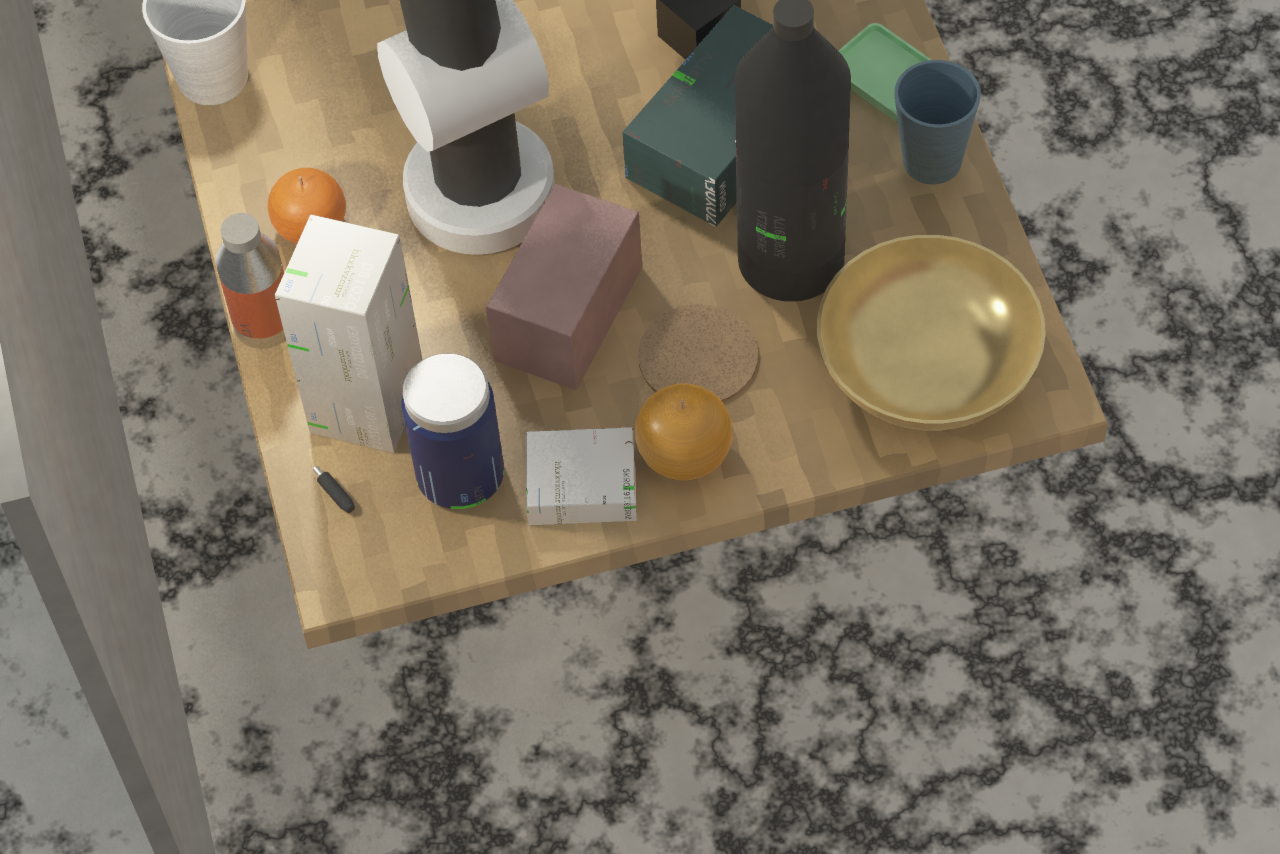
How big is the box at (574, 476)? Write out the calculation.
True size ≈ 8.4 cm
Endpoints: (526, 478), (634, 474)
Apparent size = √((634 − 526)² + (478 − 474)²) = 108 px
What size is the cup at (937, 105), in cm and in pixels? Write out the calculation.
True size ≈ 10.3 cm
Endpoints: (937, 60), (937, 183)
Apparent size = 183 − 60 = 123 px
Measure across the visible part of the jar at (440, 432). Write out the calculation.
True size ≈ 6.9 cm
Endpoints: (408, 439), (497, 422)
Apparent size = √((497 − 408)² + (439 − 422)²) = 91 px
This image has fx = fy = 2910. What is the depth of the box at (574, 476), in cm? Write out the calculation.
Depth = focal length × true size / apparent size = 2910 × 8.4 / 108 = 226.3 cm
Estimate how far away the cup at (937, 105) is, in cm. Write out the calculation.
Depth = focal length × true size / apparent size = 2910 × 10.3 / 123 = 243.7 cm
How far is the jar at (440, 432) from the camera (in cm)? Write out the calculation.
Depth = focal length × true size / apparent size = 2910 × 6.9 / 91 = 220.6 cm
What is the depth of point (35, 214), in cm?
267.0
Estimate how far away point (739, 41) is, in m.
2.439
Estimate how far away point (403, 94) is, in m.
2.291
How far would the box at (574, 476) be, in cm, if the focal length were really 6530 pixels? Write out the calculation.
Depth = focal length × true size / apparent size = 6530 × 8.4 / 108 = 507.9 cm
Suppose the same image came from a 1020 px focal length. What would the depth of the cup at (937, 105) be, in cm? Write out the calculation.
Depth = focal length × true size / apparent size = 1020 × 10.3 / 123 = 85.4 cm
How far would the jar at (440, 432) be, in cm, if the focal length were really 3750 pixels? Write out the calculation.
Depth = focal length × true size / apparent size = 3750 × 6.9 / 91 = 284.3 cm
